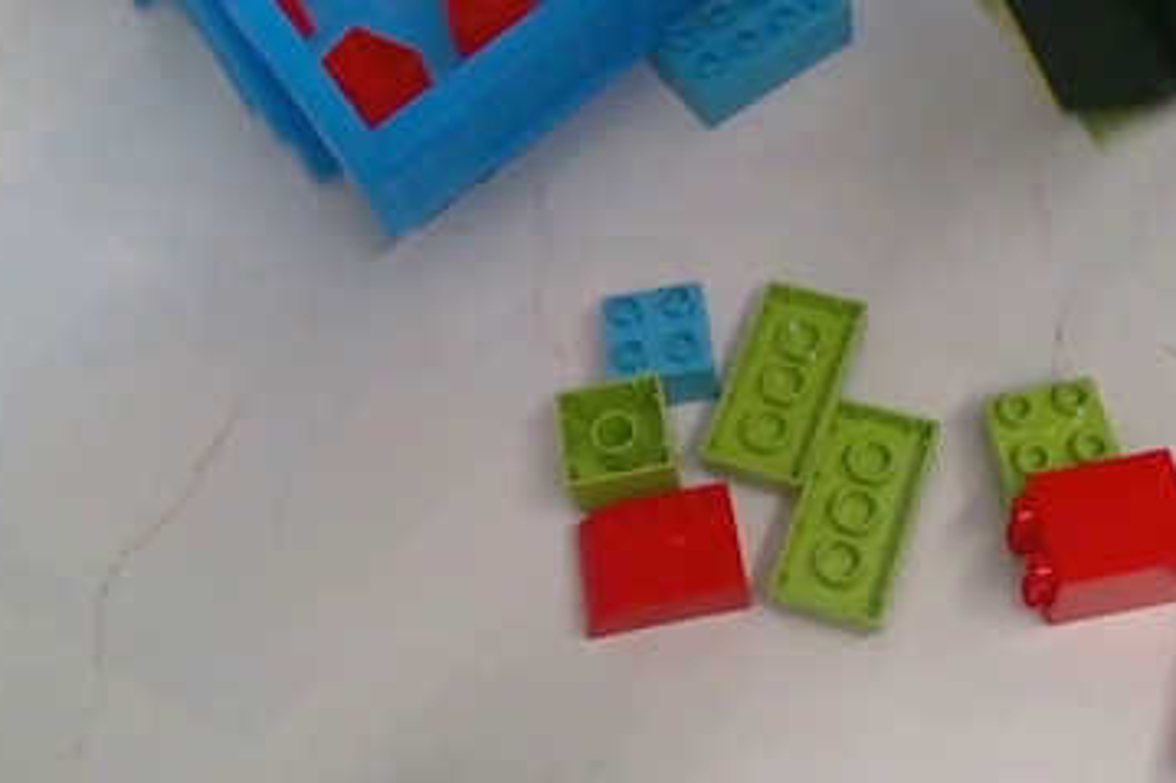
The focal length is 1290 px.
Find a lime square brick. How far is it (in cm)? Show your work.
Pixel: (614, 424)
Endpoints: (563, 452), (670, 433)
Span in the image = sqrt((670 - 563)^2 + (452 - 433)^2) = 109 px
Actual span ≈ 3.2 cm
Depth = focal length * actual span / span in the image = 1290 * 3.2 / 109 = 37.9 cm
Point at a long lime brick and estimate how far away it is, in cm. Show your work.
Pixel: (804, 335)
Endpoints: (737, 366), (831, 403)
Span in the image = sqrt((831 - 737)^2 + (403 - 366)^2) = 101 px
Actual span ≈ 3.1 cm
Depth = focal length * actual span / span in the image = 1290 * 3.1 / 101 = 39.6 cm
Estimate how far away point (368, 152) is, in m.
0.390
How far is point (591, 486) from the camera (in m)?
0.366
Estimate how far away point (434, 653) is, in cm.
36.9
